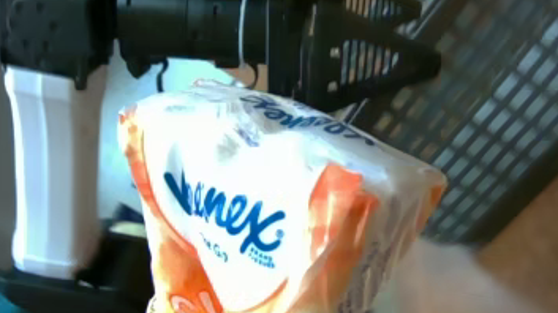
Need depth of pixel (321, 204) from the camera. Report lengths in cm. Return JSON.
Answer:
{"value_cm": 6.9}
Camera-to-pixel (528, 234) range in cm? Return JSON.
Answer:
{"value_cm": 62.6}
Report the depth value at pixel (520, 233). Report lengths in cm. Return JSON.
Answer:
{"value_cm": 64.0}
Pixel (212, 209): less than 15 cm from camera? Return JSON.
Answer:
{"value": true}
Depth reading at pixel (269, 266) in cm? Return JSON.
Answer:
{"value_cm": 7.1}
